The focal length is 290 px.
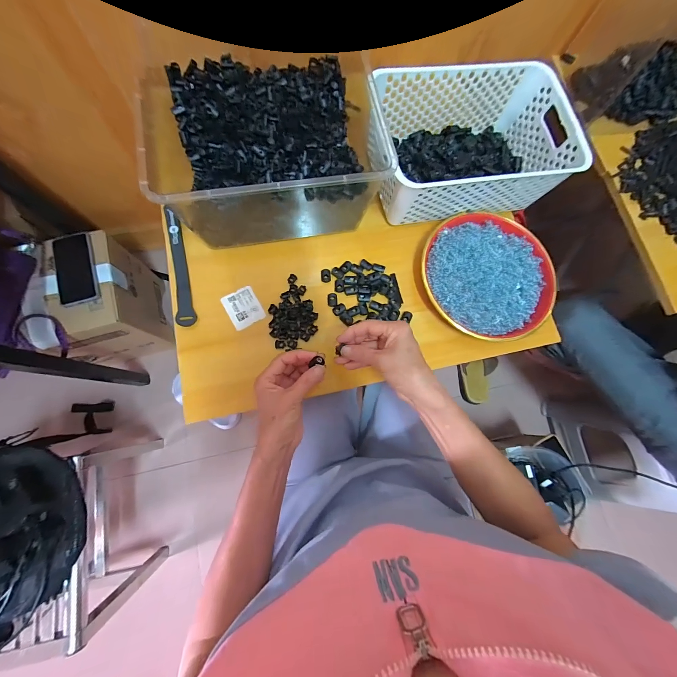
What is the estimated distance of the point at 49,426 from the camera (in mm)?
861

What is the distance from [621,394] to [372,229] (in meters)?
0.623

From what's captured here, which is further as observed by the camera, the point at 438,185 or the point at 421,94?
the point at 421,94

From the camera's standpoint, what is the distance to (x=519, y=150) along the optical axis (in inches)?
20.99

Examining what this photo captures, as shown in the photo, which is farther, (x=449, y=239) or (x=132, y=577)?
(x=132, y=577)

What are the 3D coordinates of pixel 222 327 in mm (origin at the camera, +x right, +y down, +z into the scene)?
(-177, -17, 445)

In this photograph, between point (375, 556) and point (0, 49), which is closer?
point (375, 556)

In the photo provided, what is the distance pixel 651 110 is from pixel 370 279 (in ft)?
2.278

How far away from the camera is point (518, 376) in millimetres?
1010

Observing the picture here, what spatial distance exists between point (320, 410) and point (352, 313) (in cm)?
16.9

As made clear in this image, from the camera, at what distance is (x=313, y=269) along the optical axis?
466 millimetres

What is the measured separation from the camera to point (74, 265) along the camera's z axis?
0.645m

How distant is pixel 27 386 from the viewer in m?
1.061

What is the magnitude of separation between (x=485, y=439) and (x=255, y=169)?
1.632 ft

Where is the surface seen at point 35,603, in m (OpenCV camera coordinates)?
(-0.492, 0.431, 0.473)

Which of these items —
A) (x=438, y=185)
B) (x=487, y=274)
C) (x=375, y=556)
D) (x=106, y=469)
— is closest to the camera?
(x=375, y=556)

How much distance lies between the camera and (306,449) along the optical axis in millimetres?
466

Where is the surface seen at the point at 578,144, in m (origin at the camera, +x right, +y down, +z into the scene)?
(0.363, -0.294, 0.441)

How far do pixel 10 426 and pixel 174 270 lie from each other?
116.8cm

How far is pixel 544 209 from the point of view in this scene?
1.152m

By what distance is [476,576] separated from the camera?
8.28 inches

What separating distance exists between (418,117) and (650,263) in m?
0.501

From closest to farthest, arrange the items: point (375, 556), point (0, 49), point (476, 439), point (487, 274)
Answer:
point (375, 556) < point (476, 439) < point (487, 274) < point (0, 49)
